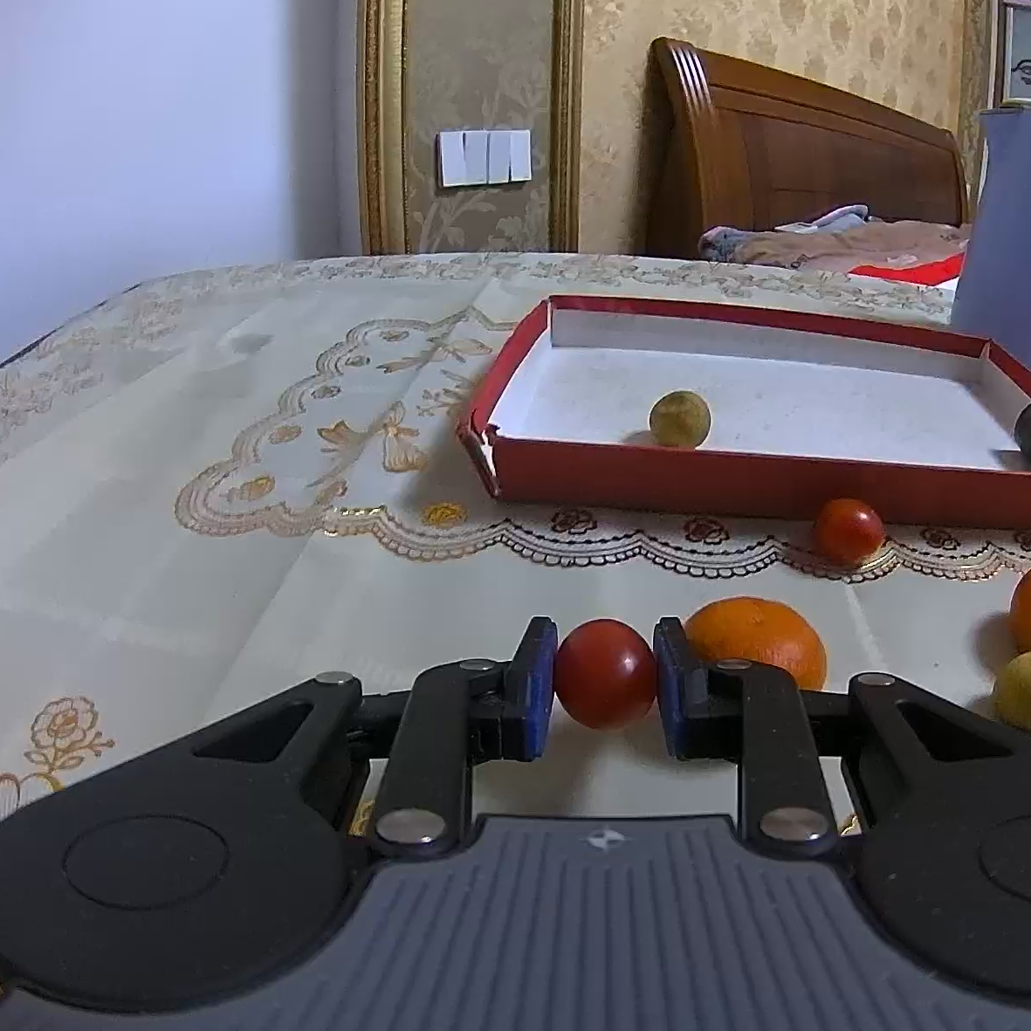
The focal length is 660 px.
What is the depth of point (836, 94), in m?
1.53
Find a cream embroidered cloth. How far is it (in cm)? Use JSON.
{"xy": [175, 508], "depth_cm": 25.5}
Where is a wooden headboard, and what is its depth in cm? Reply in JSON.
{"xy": [786, 150], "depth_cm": 139.8}
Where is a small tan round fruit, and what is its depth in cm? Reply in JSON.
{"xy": [681, 418], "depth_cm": 30.2}
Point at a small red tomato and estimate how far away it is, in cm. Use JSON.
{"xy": [607, 674], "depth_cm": 13.1}
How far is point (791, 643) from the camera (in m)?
0.17
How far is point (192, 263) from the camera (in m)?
0.78
